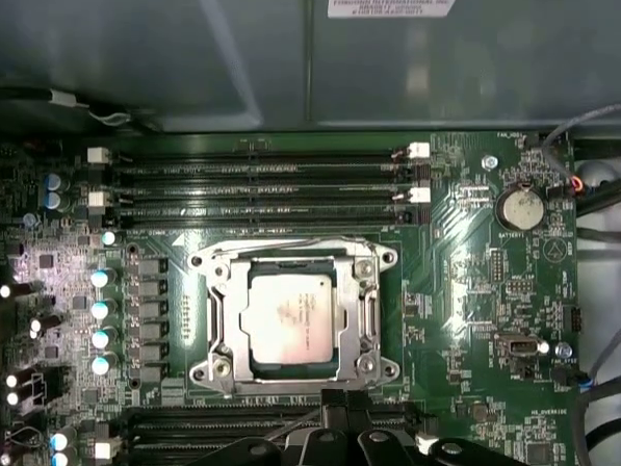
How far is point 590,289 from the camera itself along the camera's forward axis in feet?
0.721

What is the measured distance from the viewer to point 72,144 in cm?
20.4

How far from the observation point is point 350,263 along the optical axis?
0.197 metres

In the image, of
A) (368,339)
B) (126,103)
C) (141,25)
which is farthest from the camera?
(368,339)

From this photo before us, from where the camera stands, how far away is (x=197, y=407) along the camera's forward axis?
0.201 meters

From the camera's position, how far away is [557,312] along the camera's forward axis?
8.06 inches

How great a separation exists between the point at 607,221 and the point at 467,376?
4.60 inches

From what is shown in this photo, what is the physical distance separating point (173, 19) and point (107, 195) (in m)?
0.104

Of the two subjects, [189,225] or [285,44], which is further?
[189,225]

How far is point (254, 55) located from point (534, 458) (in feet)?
0.739

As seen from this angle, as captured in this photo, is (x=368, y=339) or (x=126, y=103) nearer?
(x=126, y=103)

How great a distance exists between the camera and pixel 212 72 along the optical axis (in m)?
0.142

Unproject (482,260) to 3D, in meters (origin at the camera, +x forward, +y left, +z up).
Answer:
(0.205, -0.086, -0.014)

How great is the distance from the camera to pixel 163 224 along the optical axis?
0.666ft

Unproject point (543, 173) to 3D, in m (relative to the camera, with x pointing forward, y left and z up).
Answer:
(0.206, -0.117, 0.030)

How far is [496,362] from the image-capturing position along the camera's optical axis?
0.204m

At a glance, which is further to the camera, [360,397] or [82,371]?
[82,371]

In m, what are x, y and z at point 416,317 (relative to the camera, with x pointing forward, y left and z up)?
(0.204, -0.053, -0.042)

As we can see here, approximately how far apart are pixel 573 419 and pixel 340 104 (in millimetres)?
186

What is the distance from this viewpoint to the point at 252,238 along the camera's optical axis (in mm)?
203

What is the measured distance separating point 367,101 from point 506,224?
0.094m

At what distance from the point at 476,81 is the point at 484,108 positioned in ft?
0.116

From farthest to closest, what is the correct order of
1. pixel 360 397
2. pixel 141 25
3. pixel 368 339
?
1. pixel 368 339
2. pixel 360 397
3. pixel 141 25
